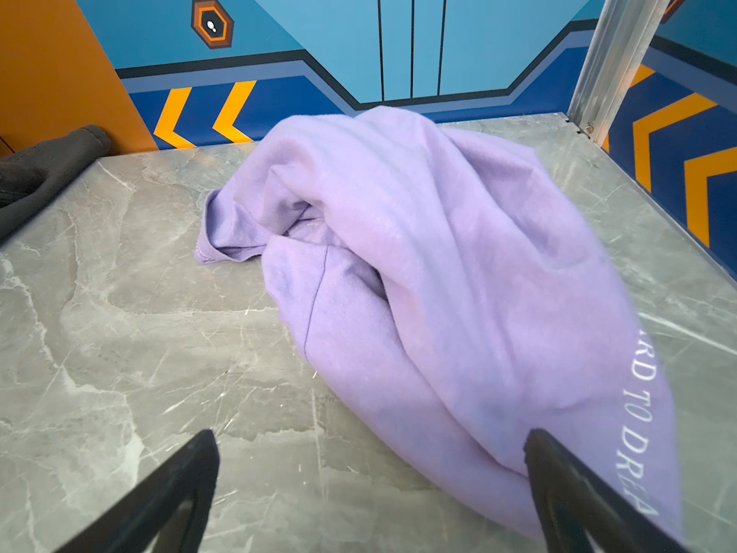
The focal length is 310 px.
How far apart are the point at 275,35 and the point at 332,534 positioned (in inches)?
17.00

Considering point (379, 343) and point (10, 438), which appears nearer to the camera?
point (379, 343)

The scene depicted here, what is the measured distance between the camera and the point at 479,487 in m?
0.128

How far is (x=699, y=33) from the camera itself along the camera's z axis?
0.904 feet

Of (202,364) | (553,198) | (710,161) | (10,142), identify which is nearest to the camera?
(553,198)

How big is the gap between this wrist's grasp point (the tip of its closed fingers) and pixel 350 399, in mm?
50

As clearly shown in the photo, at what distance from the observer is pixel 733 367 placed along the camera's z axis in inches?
6.85

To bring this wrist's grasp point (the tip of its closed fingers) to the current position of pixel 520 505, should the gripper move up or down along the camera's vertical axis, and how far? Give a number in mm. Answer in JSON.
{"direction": "down", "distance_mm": 38}

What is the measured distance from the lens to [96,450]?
0.572 feet

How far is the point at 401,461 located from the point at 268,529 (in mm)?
67

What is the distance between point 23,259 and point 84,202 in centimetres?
8.0

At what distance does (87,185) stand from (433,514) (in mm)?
455

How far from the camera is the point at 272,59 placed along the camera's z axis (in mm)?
367

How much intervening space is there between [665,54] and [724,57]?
63mm

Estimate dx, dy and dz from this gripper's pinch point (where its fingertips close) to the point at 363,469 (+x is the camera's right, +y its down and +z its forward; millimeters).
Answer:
(-2, 43, 63)

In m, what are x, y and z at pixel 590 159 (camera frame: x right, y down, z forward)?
(0.225, -0.112, 0.309)

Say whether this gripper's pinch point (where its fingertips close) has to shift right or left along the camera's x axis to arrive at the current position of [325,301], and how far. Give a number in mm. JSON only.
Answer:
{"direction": "left", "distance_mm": 21}

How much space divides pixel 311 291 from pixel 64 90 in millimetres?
474

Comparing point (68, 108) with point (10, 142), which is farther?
point (10, 142)

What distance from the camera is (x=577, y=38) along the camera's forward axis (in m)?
0.359

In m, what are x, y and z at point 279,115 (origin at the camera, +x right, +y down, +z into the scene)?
(-0.120, -0.203, 0.412)

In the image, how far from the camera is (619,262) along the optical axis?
0.739 ft

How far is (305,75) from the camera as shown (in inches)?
14.97

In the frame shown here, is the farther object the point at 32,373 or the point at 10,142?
the point at 10,142

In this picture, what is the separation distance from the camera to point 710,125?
0.900ft

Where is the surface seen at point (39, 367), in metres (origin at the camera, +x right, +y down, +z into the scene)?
(-0.219, 0.056, 0.210)

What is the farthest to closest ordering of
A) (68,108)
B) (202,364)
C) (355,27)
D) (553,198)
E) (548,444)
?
(68,108)
(355,27)
(202,364)
(553,198)
(548,444)
